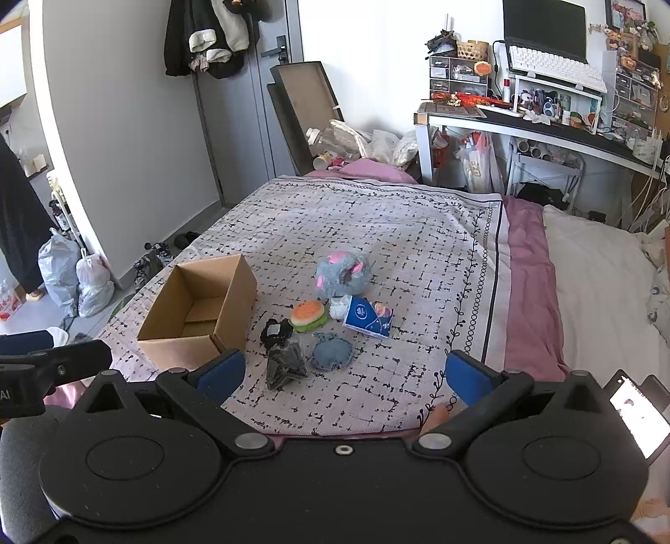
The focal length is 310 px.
Q1. Given pixel 197,157 and pixel 416,161, return the one closer to the camera. Tell me briefly.
A1. In the comparison between pixel 197,157 and pixel 416,161, the closer to the camera is pixel 416,161.

Q2. Pixel 94,301 is less than 200 centimeters from camera, true?
A2. Yes

Q3. Do you think pixel 478,198 or pixel 359,158 is closer to the camera? Tell me briefly.
A3. Measured from the camera, the closer of pixel 478,198 and pixel 359,158 is pixel 478,198.

